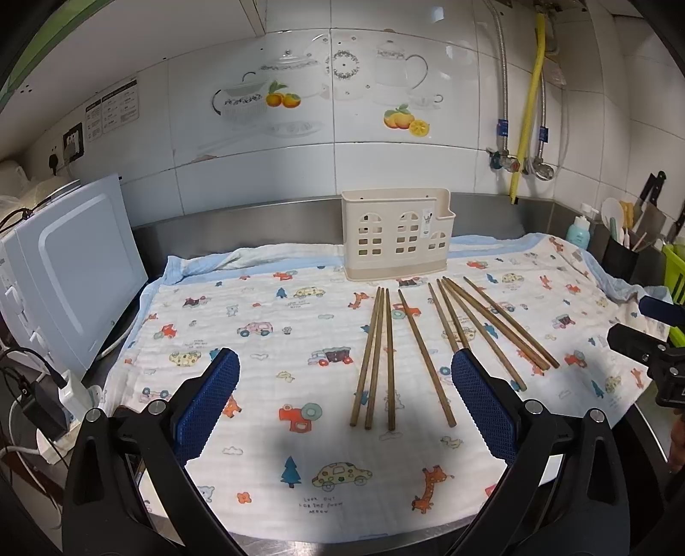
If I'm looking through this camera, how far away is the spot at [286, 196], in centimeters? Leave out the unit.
51
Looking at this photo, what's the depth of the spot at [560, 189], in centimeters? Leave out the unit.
56
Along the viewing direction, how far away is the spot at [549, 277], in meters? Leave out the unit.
0.43
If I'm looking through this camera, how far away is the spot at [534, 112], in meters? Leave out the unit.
0.44
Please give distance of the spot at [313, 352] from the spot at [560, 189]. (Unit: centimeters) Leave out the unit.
80
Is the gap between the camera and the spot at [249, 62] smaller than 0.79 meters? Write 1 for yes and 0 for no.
1
